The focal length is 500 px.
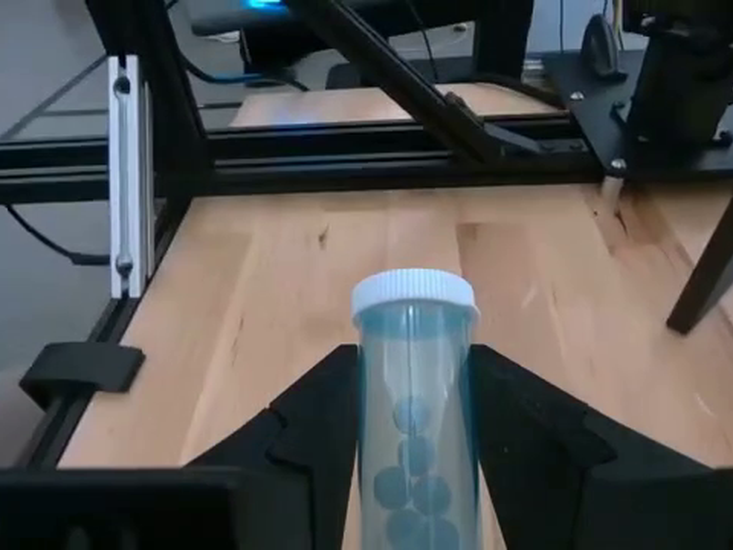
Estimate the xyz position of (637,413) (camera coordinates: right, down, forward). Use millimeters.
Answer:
(125, 64, 225)

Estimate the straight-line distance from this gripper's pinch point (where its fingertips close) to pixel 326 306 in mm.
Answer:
184

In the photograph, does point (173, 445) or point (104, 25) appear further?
point (104, 25)

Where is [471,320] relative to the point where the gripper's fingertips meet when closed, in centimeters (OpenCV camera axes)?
(1.0, -0.9, -0.7)

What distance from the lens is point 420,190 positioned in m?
0.37

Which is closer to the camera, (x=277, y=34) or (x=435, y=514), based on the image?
(x=435, y=514)

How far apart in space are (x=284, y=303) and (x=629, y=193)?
25.0 cm

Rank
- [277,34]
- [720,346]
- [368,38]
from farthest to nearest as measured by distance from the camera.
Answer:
1. [277,34]
2. [368,38]
3. [720,346]

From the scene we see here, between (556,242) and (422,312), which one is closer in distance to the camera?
(422,312)

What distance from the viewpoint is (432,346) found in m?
0.09

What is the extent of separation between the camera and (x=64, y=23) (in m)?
3.79

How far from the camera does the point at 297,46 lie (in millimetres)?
540

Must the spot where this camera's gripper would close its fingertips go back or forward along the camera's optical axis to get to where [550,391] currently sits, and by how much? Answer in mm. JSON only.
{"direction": "back", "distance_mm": 29}

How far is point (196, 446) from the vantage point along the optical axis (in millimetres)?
231

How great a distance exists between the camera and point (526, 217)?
1.096 feet

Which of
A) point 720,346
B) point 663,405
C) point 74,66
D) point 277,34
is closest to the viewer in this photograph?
point 663,405

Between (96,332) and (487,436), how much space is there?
0.26 metres

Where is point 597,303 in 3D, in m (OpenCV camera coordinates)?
(0.130, 0.016, 0.275)

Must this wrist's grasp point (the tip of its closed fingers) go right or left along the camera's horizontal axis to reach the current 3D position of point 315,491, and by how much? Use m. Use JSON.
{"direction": "left", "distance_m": 0.018}

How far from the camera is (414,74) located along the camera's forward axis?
0.32m

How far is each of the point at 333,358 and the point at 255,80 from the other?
1.671 ft

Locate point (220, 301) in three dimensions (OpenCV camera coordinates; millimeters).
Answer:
(-88, 16, 300)

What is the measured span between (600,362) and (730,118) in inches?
9.96

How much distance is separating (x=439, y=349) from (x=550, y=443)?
3.1 cm

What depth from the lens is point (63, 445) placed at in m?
0.24

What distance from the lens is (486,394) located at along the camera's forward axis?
91mm

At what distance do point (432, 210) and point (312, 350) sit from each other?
0.14 metres
